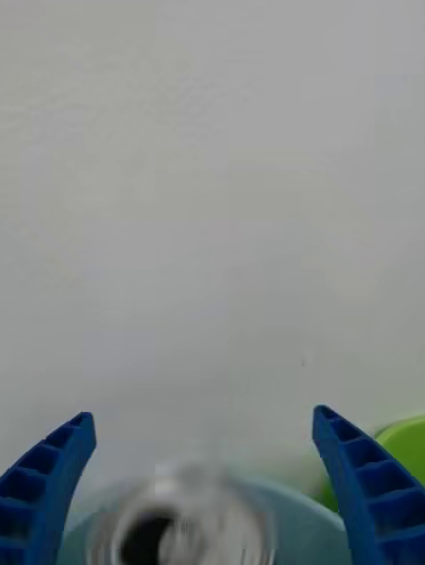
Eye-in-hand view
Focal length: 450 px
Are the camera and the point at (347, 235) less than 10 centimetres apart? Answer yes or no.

No

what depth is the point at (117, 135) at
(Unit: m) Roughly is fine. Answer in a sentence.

The z-distance from the camera to the point at (117, 135) is 0.15 metres.

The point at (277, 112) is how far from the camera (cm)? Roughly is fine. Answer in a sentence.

Along the camera's viewing axis, the point at (277, 112) is 17 centimetres out.

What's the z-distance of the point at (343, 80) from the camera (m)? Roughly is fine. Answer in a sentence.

The point at (343, 80) lies at roughly 0.17 metres from the camera.

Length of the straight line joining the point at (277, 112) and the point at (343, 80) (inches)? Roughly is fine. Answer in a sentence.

The vector from the point at (277, 112) to the point at (343, 80) has a length of 1 inch.

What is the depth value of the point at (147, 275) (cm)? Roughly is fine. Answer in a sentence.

In camera coordinates, the point at (147, 275) has a depth of 18 centimetres.

